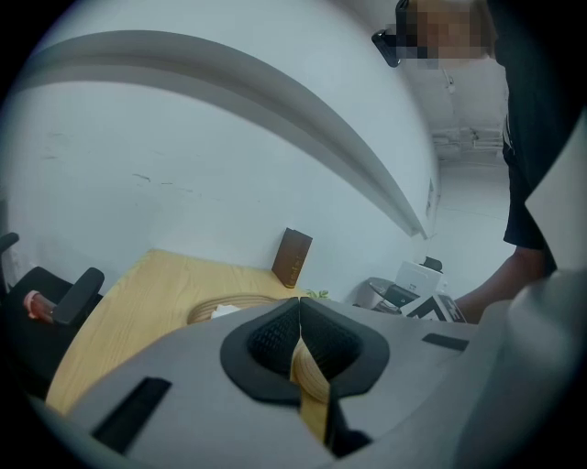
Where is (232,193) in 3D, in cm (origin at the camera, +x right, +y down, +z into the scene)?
(-24.3, -15.2, 49.7)

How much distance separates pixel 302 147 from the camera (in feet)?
1.945

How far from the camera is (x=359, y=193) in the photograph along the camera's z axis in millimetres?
876

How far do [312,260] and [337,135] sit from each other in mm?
691

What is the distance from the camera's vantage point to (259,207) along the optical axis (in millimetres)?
564

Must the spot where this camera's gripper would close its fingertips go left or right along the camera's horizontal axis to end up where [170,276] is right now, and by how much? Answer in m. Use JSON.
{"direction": "left", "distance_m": 0.361}

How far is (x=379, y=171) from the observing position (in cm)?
78.8

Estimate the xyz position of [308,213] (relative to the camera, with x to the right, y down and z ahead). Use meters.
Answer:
(0.066, -0.098, 0.700)

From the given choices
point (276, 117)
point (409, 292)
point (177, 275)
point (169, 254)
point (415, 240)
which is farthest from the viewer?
point (415, 240)

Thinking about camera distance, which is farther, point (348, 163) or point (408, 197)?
point (408, 197)

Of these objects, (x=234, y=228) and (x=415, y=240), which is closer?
(x=234, y=228)

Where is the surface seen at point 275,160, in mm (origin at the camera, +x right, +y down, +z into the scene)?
(-85, -309, 549)

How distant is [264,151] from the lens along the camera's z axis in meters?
0.515

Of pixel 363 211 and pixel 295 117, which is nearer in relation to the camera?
pixel 295 117

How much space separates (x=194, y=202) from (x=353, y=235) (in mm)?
933

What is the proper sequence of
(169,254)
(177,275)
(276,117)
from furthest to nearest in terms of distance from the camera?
1. (276,117)
2. (169,254)
3. (177,275)

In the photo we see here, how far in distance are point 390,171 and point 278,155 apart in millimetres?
709

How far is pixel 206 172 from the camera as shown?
0.429m

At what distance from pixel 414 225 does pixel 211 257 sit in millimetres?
2321

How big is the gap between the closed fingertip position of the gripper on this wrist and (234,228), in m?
0.498

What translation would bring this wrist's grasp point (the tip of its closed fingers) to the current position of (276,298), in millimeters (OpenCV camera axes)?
(-72, 165, 326)

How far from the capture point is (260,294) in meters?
0.402

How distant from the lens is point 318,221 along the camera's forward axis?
29.26 inches

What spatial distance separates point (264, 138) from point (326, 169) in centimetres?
35.6

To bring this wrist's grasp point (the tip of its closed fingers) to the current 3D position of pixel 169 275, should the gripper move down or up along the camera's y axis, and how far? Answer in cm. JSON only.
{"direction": "down", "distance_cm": 6.7}

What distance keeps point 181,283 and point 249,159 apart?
0.486 metres

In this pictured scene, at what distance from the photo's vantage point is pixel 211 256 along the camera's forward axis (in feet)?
1.665
